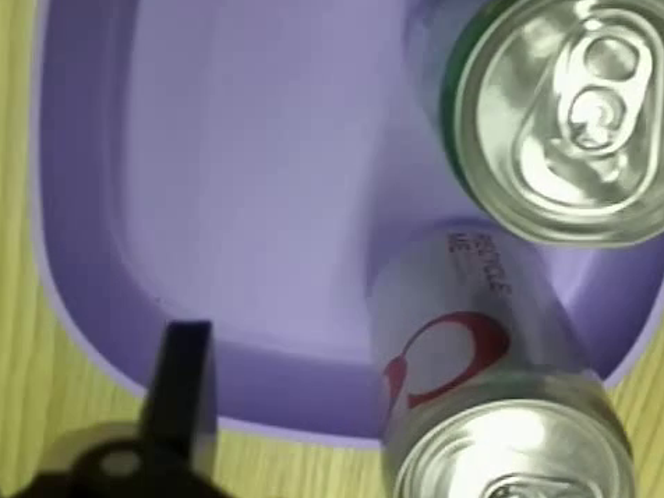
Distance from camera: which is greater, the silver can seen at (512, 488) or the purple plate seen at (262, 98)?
The purple plate.
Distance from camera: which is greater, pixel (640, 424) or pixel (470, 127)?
Pixel (640, 424).
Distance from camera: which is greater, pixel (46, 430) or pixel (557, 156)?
Pixel (46, 430).
